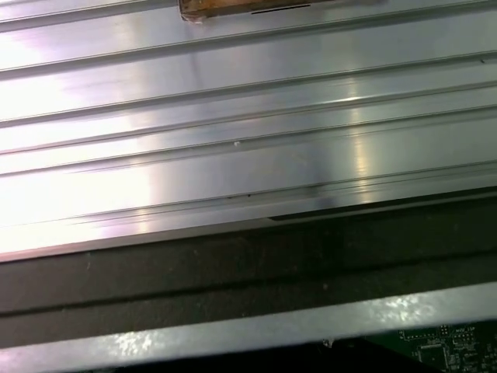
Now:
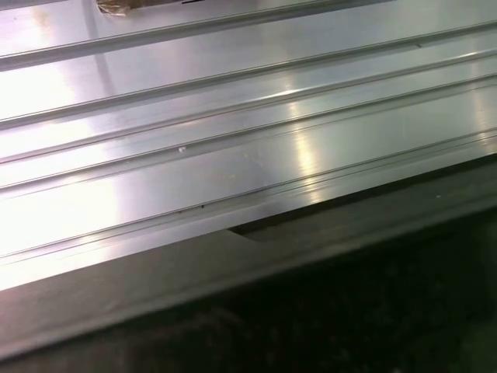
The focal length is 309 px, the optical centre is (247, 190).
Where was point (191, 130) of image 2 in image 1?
[247, 128]
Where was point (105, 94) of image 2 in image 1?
[176, 91]
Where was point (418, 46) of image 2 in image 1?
[482, 62]
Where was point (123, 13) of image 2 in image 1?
[200, 21]
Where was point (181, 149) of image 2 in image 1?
[236, 143]
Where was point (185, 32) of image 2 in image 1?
[251, 40]
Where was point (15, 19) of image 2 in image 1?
[117, 25]
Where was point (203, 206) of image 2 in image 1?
[249, 195]
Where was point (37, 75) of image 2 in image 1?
[127, 71]
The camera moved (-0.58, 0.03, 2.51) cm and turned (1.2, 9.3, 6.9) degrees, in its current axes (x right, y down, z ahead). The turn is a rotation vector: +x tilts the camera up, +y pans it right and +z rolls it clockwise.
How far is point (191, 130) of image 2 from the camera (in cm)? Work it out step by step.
In image 1: (247, 128)
Lens distortion: small
Corrected for the turn = (247, 128) rotated by (-1.2, -9.3, -6.9) degrees = (189, 137)
Parallax in y = 137 - 130 = 7 px, too small to triangulate
Depth by eye: about 20.6 cm
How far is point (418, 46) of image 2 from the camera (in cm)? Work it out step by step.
In image 1: (482, 62)
Lens distortion: small
Corrected for the turn = (482, 62) rotated by (-1.2, -9.3, -6.9) degrees = (395, 60)
Parallax in x = 395 - 418 = -23 px
Pixels from centre = 395 - 247 = 148 px
Depth = (focal length * move right - pixels from centre * move ahead) / parallax = (309 * (-0.58) - 148 * 2.51) / (-23) = (-179.22 - 371.48) / (-23) = -550.7 / (-23) = 23.9 cm
